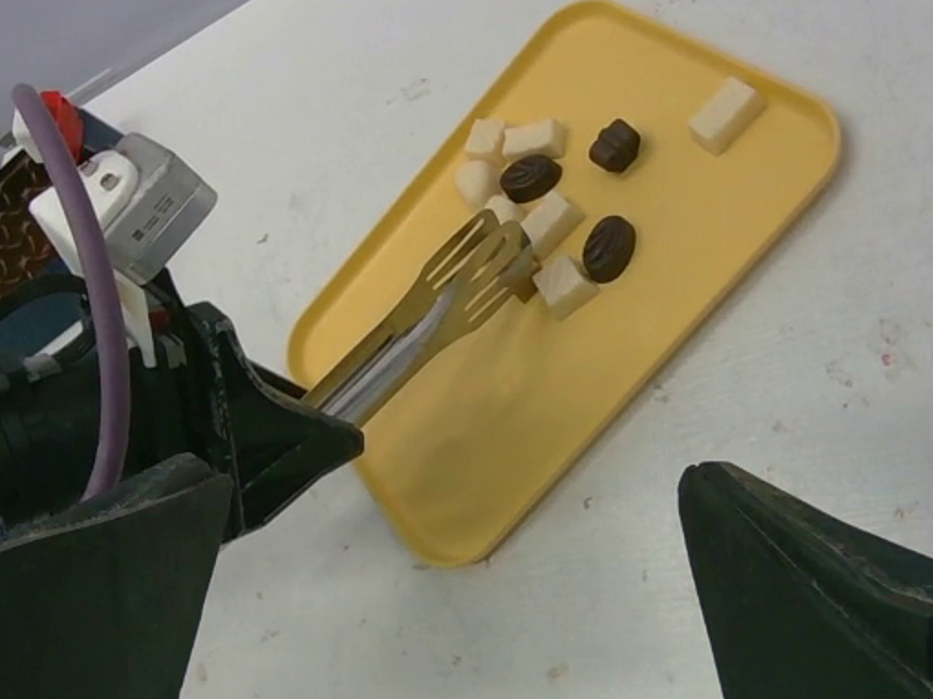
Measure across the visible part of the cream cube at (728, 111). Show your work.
True size ≈ 3.6 cm
Opposite edges: (699, 143), (750, 89)
Size in the image = √((750 − 699)² + (143 − 89)²) = 74 px
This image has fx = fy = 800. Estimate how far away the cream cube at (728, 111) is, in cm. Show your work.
Depth = focal length × true size ÷ size in the image = 800 × 3.6 ÷ 74 = 38.9 cm
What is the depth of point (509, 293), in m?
0.441
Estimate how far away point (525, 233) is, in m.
0.439
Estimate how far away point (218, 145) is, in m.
0.686
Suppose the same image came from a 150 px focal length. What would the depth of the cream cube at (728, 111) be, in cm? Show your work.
Depth = focal length × true size ÷ size in the image = 150 × 3.6 ÷ 74 = 7.3 cm
